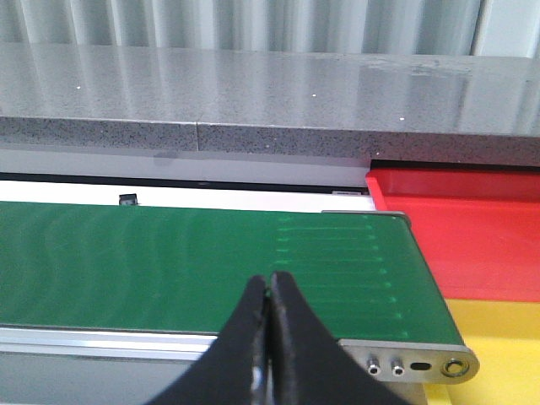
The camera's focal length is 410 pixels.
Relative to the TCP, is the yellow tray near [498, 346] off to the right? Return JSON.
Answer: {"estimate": true}
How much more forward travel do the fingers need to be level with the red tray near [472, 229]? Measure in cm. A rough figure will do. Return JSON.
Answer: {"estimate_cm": 34}
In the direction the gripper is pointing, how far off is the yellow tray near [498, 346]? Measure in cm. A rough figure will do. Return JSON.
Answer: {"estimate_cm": 17}
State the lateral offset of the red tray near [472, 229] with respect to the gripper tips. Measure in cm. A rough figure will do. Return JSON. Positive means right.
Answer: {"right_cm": 23}
